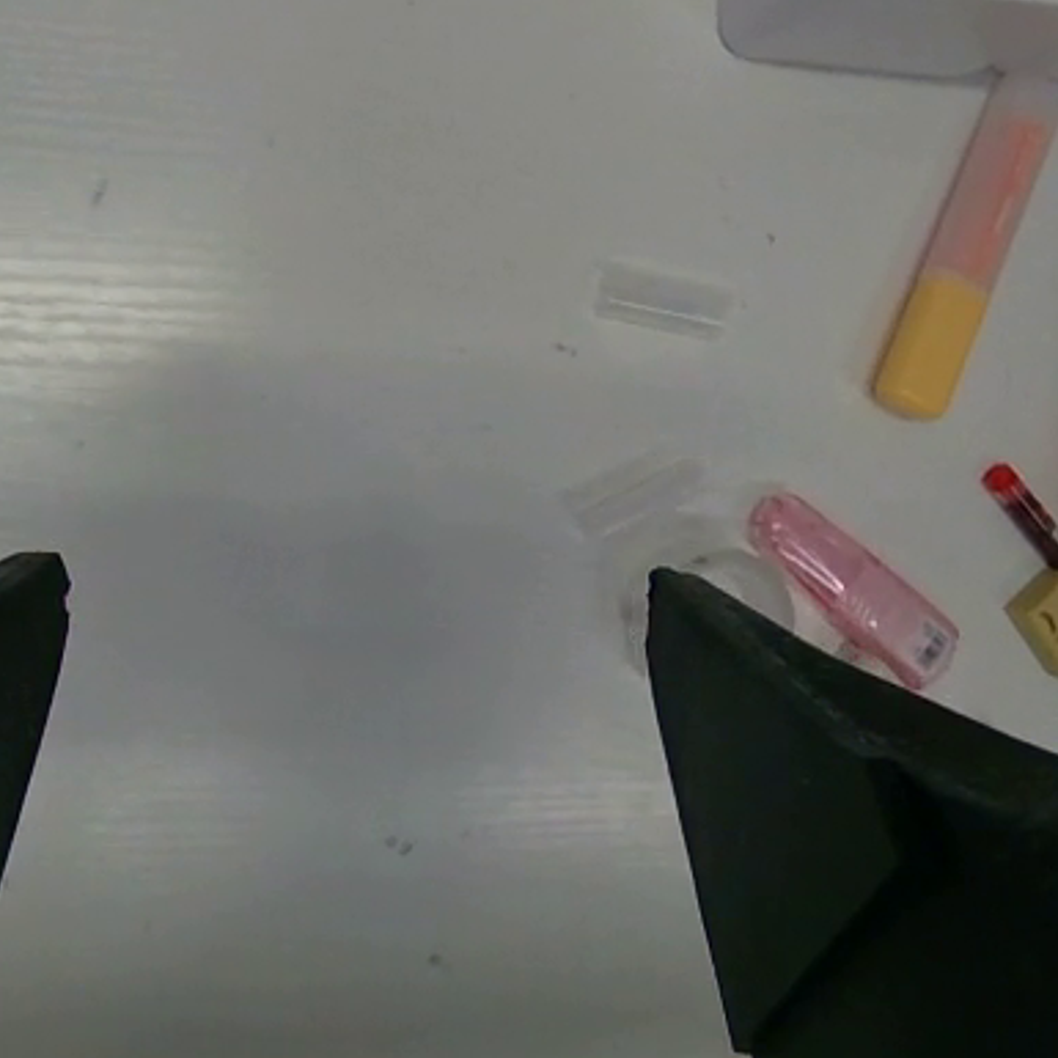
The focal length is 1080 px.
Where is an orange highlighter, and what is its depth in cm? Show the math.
Location: (1012, 138)
Endpoints: (902, 416), (1035, 81)
Size in pixels = √((1035 - 902)² + (416 - 81)²) = 360 px
Real size ≈ 11.7 cm
Depth = focal length × real size / size in pixels = 1080 × 11.7 / 360 = 35.1 cm
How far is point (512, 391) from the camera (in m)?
0.327
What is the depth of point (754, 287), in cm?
34.0
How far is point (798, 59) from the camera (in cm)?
33.0
